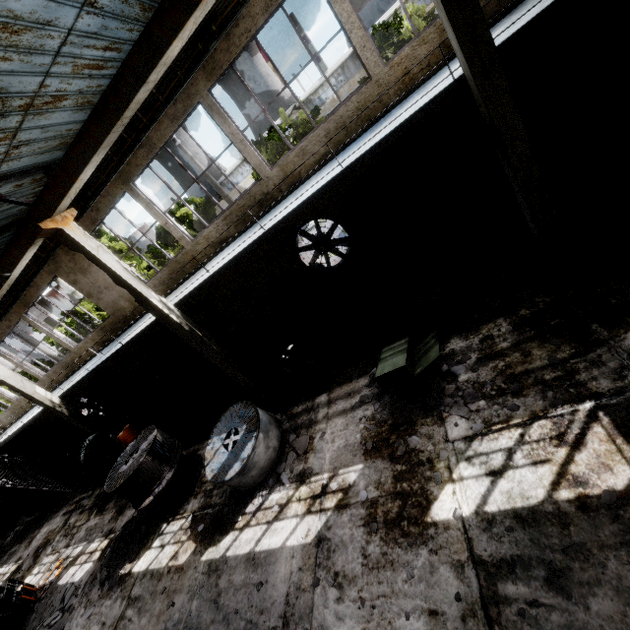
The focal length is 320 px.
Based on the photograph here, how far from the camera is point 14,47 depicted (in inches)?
230

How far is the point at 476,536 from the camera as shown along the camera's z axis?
4.40m

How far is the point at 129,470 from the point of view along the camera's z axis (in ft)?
30.4

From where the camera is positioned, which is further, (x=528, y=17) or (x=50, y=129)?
(x=50, y=129)

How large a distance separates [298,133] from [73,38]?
57.1ft

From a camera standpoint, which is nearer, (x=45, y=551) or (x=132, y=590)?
(x=132, y=590)

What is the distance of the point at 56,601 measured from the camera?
33.8 feet

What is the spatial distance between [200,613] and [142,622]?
2115mm

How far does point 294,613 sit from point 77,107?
12.9m

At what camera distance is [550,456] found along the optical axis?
449 cm

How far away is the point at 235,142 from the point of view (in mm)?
9508

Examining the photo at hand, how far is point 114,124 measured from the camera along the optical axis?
6.74 meters

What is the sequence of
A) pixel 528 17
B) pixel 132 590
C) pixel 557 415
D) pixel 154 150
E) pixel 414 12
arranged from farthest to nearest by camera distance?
pixel 414 12 > pixel 154 150 > pixel 132 590 > pixel 528 17 > pixel 557 415

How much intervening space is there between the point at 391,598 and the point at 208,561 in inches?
188

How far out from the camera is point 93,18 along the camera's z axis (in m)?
6.64

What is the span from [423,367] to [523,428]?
1.85 meters

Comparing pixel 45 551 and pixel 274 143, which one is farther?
pixel 274 143

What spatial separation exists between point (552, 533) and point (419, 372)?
9.60ft

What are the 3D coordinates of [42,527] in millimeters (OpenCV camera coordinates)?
(-13839, 10786, 16016)

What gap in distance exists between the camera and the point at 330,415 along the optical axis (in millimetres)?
8000

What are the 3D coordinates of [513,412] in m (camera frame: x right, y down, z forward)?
(3.28, 1.62, 5.21)

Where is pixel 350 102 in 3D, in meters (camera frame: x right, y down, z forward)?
(0.98, -5.80, 8.62)

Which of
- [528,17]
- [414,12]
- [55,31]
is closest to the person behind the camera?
[528,17]
